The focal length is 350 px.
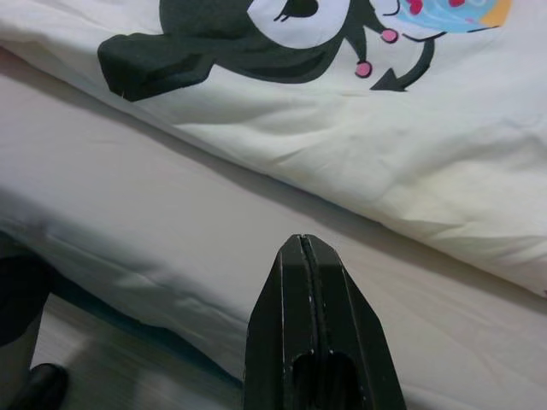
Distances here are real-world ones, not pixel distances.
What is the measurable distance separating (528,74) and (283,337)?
0.223 metres

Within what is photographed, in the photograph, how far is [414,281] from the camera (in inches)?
7.65

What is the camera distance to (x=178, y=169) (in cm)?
22.3

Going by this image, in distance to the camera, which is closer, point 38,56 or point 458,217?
point 458,217

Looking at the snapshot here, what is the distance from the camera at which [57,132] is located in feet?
0.766

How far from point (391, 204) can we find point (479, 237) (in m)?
0.047

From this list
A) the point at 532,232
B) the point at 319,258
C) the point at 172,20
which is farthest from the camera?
the point at 172,20

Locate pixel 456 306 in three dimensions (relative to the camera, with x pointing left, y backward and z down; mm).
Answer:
(-100, -193, 55)

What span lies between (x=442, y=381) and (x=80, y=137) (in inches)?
10.20

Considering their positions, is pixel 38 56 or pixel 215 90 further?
pixel 38 56

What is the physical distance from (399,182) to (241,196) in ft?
0.297

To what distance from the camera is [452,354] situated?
19.0cm

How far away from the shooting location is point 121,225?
216 mm

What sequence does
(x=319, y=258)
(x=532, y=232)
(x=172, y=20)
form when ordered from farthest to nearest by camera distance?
(x=172, y=20) > (x=532, y=232) > (x=319, y=258)

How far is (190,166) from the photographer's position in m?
0.223

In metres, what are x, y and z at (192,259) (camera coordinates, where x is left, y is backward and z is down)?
(0.047, -0.208, 0.032)

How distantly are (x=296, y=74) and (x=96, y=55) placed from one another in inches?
4.52

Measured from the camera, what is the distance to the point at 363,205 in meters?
0.180

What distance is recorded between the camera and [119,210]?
21.8 centimetres

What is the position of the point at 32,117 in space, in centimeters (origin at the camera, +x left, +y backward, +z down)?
(16.1, -23.7, -5.9)

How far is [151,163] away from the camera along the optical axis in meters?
0.225

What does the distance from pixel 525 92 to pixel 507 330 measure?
132mm

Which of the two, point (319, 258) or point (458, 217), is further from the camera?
point (458, 217)
